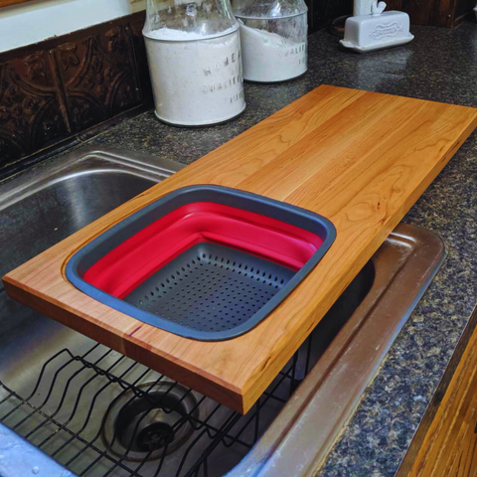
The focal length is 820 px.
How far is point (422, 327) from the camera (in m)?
0.754
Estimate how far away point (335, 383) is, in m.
0.706
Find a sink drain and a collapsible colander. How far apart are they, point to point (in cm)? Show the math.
Sink drain: pixel (150, 421), depth ≈ 91.2 cm
Collapsible colander: pixel (203, 259), depth ≈ 87.4 cm
Gap across the image ≈ 19.0 cm
Depth gap = 91.2 - 87.4 = 3.8 cm
Distance = sqrt(gap across the image^2 + depth gap^2) = sqrt(19.0^2 + 3.8^2) = 19.4 cm
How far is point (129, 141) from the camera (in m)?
1.064
